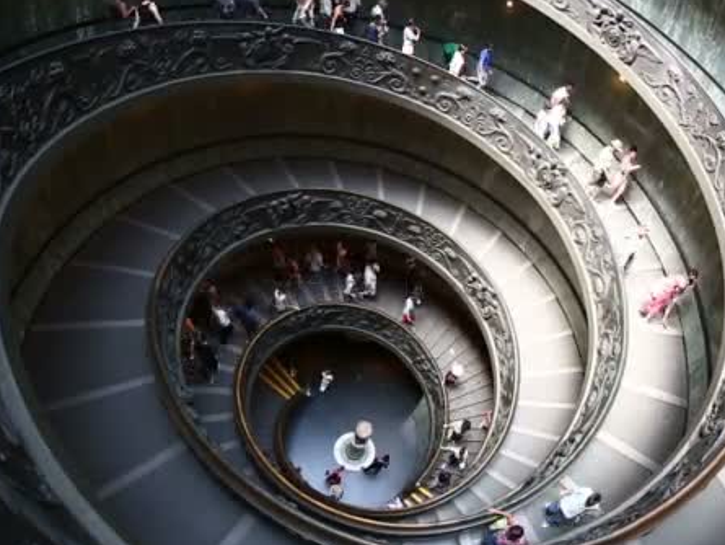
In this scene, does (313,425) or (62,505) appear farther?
(313,425)

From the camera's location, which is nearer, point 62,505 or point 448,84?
point 62,505

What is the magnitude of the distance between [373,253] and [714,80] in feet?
24.4

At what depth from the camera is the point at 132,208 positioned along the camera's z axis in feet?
37.9

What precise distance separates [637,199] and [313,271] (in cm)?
701

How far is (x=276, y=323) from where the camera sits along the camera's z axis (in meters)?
13.8

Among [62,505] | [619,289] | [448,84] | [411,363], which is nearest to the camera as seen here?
[62,505]

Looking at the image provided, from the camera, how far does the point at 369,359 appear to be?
55.7 ft

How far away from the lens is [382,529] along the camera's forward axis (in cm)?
849

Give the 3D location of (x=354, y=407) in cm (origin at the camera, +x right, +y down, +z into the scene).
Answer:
(-22, 339, 1612)

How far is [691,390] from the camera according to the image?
10.2 m

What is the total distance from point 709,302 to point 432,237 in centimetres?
550

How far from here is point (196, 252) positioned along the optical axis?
11246mm

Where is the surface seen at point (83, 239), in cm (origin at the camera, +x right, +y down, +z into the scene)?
(-474, -57, 1060)

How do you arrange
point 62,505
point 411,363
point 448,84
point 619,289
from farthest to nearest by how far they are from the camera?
point 411,363, point 448,84, point 619,289, point 62,505

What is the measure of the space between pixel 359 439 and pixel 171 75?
8819 millimetres

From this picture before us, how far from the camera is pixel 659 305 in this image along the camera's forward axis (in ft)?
35.3

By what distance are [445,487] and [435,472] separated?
1.33ft

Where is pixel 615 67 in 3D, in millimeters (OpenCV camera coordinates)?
(4602, -3739, 11955)

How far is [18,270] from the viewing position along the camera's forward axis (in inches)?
352

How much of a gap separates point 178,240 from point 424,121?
580 centimetres

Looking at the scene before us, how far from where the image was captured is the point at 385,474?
15.1 metres

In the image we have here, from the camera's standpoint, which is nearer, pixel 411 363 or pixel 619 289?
pixel 619 289
